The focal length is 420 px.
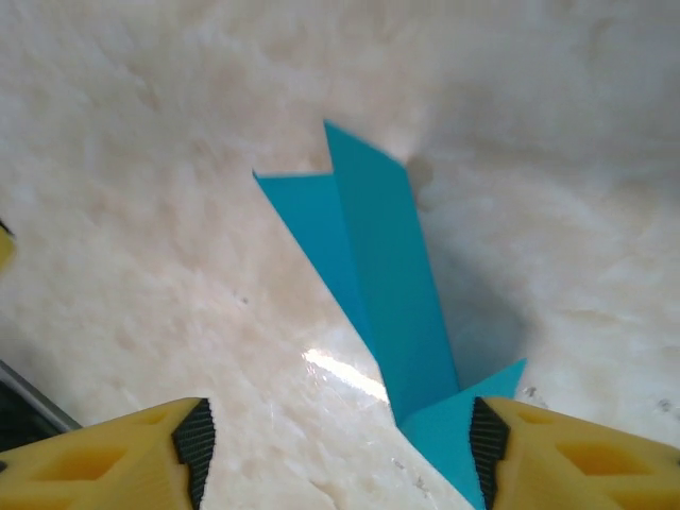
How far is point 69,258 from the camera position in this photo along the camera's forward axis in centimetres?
36.5

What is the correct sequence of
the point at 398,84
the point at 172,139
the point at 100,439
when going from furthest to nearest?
the point at 172,139 → the point at 398,84 → the point at 100,439

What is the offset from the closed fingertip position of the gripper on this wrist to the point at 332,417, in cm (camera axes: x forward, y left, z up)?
(16.0, 0.6, -6.0)

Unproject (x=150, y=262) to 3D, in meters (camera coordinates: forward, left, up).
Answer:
(0.318, 0.145, -0.003)

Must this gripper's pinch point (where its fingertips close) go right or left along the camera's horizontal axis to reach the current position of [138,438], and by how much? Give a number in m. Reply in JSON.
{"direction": "left", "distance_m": 0.035}

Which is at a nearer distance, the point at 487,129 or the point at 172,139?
the point at 487,129

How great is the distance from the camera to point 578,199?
0.190m

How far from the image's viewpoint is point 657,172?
0.176m

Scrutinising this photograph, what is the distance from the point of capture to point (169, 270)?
1.015ft

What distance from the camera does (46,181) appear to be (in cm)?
37.5

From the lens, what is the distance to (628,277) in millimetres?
182

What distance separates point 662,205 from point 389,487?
19.8 centimetres

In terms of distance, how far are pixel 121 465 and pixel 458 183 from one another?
0.191m

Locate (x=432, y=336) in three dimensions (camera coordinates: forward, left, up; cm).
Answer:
(20.6, -4.6, -3.8)

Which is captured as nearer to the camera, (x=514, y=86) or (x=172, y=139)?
(x=514, y=86)

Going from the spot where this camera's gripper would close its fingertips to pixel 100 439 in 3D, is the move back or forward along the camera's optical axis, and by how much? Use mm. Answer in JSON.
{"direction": "back", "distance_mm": 23}

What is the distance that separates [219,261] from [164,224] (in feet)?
0.195

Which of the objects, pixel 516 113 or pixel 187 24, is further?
pixel 187 24

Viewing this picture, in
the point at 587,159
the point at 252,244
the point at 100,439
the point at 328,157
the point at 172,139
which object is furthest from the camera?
the point at 172,139

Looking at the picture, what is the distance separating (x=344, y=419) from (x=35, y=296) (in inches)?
12.99

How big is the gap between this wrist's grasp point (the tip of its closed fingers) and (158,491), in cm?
4.0

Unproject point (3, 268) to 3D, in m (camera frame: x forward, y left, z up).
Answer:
(0.159, 0.129, -0.003)

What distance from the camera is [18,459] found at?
0.065 meters

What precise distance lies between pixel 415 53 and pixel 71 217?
0.316 metres

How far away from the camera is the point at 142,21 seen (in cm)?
31.0

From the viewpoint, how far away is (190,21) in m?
0.289

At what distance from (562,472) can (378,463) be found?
0.201 metres
